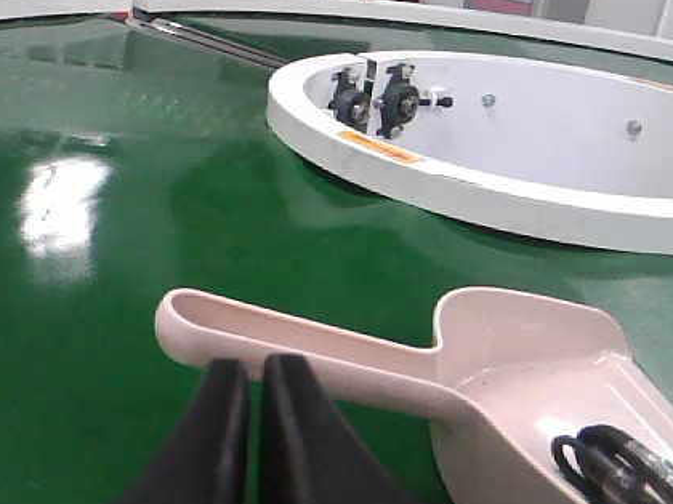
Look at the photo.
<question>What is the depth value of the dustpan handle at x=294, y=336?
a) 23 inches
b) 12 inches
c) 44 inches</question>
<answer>b)</answer>
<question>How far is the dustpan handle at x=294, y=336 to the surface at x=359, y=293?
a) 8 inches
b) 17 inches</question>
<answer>a)</answer>
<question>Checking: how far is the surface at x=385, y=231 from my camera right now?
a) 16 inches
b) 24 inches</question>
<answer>b)</answer>
